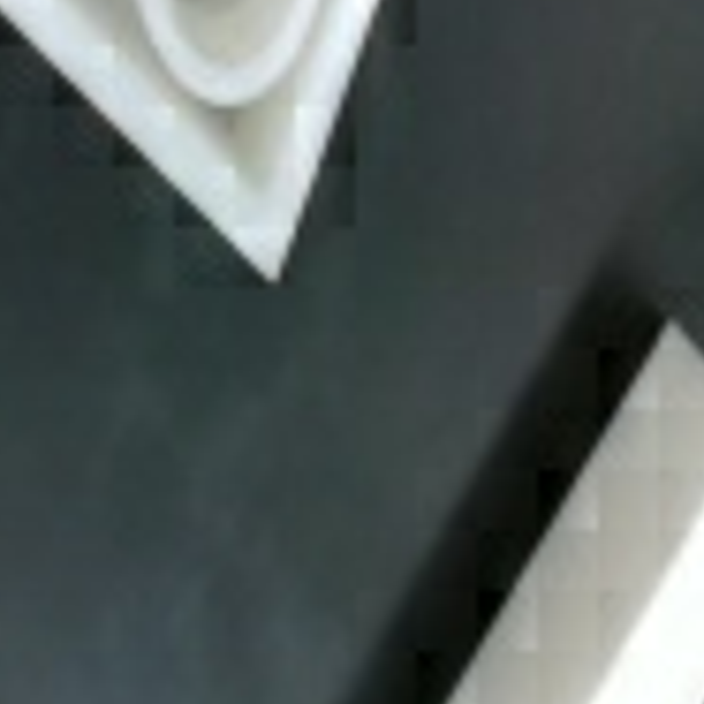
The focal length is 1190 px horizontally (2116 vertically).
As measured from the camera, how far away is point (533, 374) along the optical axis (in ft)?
0.841

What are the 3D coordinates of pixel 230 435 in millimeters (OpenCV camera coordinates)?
(-24, 9, 237)

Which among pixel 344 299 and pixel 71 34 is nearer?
pixel 71 34

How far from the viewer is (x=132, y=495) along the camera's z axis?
0.763ft

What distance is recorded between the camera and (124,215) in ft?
0.725

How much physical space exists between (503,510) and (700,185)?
5.5 centimetres

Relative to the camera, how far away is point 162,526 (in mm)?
236

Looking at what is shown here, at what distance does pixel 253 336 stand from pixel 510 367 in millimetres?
55

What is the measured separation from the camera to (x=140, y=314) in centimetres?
22.6

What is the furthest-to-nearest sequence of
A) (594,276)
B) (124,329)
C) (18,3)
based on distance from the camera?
(594,276) → (124,329) → (18,3)

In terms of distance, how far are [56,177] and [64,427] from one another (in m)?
0.028

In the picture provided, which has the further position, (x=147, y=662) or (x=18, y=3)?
(x=147, y=662)

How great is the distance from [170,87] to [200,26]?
0.012 metres

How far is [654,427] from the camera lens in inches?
9.89

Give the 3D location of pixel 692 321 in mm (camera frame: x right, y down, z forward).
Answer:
(71, -4, 266)

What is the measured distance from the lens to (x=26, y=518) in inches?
8.91

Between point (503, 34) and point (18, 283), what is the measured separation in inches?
3.85

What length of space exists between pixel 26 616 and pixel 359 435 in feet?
0.230

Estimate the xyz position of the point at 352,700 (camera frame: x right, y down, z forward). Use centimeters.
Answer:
(0.0, 4.2, 25.8)

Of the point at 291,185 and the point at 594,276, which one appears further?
the point at 594,276

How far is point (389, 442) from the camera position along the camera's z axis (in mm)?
249

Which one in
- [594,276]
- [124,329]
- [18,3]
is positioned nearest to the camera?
[18,3]

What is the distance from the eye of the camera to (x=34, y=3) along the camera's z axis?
0.178m
